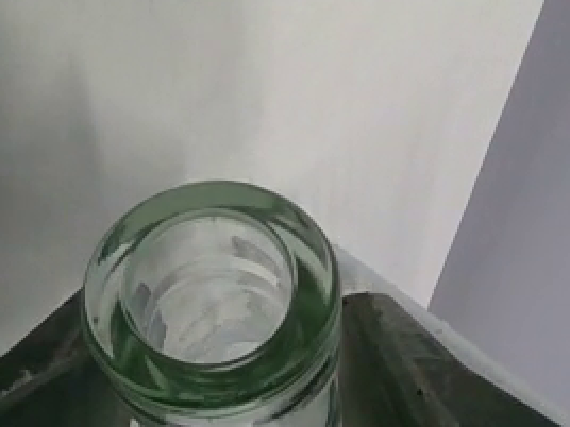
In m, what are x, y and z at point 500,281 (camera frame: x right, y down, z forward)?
(0.100, 0.031, 0.431)

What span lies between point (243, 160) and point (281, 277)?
61 millimetres

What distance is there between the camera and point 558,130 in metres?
0.360

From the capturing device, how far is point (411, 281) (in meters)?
0.360

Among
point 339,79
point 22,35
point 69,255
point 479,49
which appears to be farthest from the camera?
point 479,49

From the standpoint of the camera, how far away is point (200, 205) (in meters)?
0.131

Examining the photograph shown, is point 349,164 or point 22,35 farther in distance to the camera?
point 349,164

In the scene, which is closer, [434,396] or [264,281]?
[434,396]

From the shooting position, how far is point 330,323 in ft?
0.403

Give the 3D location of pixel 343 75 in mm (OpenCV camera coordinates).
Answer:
(13, -30, 201)

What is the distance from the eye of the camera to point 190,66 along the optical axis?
15.2 cm

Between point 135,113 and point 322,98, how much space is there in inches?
2.42

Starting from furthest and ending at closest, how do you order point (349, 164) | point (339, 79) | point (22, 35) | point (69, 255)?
point (349, 164) > point (339, 79) > point (69, 255) > point (22, 35)

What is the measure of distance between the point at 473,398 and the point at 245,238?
0.046 metres

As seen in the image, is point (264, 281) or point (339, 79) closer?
point (264, 281)

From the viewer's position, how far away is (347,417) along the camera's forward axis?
0.126m

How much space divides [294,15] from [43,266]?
6.4cm

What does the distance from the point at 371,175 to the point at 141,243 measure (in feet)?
0.429

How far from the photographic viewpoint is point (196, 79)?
0.510 ft

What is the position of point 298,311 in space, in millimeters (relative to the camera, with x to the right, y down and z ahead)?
(2, 13, 123)

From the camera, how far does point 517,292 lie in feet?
1.399

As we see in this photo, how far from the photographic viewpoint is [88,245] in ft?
0.528

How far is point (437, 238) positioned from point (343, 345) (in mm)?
224
